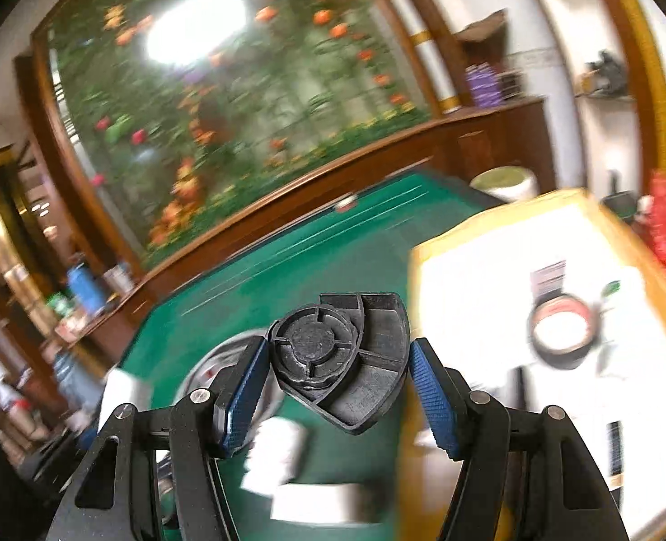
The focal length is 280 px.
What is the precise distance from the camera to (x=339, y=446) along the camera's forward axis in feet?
0.602

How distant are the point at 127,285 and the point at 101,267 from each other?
0.717 feet

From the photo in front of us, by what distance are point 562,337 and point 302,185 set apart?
1.168 metres

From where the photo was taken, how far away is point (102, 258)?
1.245 metres

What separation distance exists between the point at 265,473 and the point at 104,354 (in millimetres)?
1961

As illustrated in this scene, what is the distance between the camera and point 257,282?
1.600 feet

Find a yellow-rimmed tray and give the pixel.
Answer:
[631,252]

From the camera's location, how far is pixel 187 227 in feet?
4.163

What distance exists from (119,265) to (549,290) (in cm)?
181.6

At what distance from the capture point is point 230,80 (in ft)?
3.227

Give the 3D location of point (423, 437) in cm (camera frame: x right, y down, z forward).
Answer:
(4.9, 9.1, 12.7)

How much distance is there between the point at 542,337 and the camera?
151 mm

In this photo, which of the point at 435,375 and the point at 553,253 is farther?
the point at 553,253

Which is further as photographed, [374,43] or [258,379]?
[374,43]

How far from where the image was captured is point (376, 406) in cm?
9.6

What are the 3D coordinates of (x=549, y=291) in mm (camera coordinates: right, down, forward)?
(166, 16, 166)

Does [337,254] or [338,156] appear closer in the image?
[337,254]

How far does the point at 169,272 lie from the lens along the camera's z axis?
1.286m
